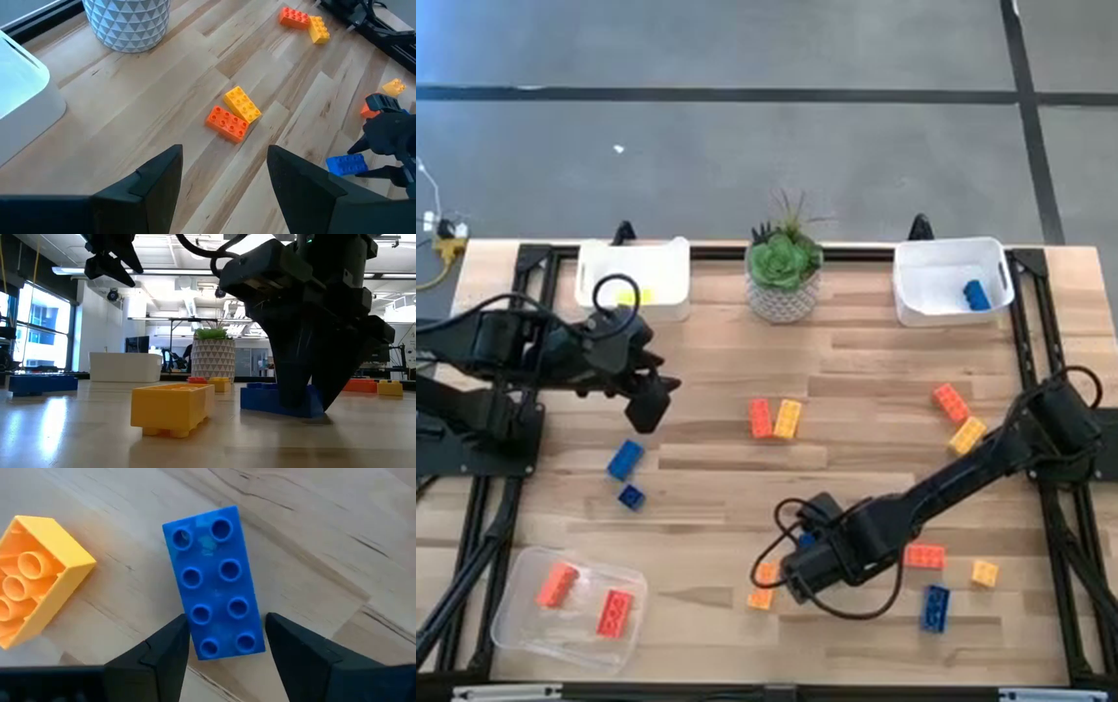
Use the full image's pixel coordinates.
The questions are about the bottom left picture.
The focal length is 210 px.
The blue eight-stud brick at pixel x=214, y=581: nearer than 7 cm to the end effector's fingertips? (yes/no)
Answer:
Yes.
